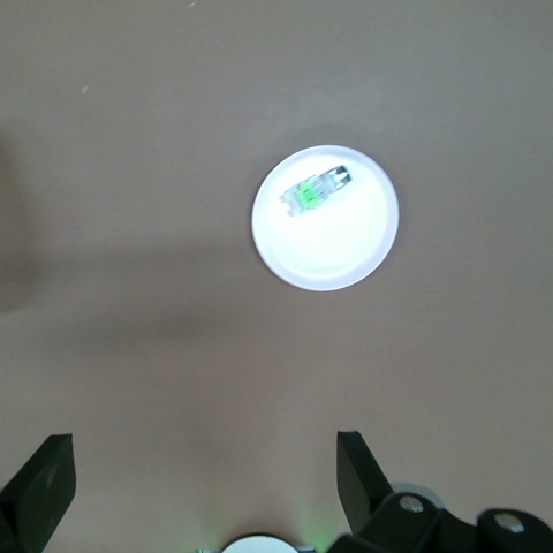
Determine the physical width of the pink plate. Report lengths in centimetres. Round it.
The physical width of the pink plate comes out to 19 cm.
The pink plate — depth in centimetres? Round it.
The pink plate appears at a camera distance of 59 cm.
